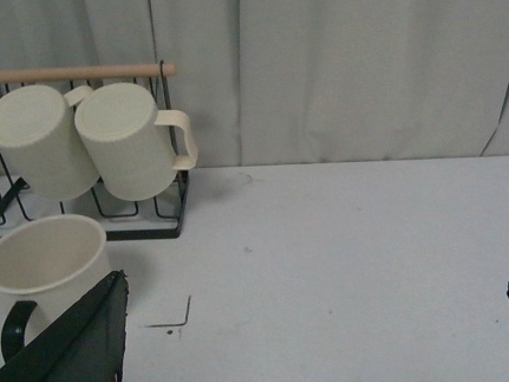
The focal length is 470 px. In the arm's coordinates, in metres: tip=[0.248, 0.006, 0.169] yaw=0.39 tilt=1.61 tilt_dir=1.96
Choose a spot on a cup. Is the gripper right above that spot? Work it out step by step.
Cup: at (121, 125)
Where the gripper would land: below the picture
Gap right in the picture ≈ -0.139 m
Gap up in the picture ≈ 0.316 m
Picture right, in the arm's axes = (cos(yaw), sin(yaw)) = (cos(0.39), sin(0.39)) = (0.925, 0.380)
Picture up, in the arm's axes = (-sin(yaw), cos(yaw)) = (-0.380, 0.925)
Move = gap right × picture right + gap up × picture up = -0.139 × (0.925, 0.380) + 0.316 × (-0.380, 0.925) = (-0.249, 0.239) m
New position = tip + move = (0.248, 0.006) + (-0.249, 0.239) = (-0.001, 0.245) m
Length of the move = √((-0.249)² + 0.239²) = 0.345 m
Lined up (within 0.02 m)? 0.345 ≥ 0.02, so no
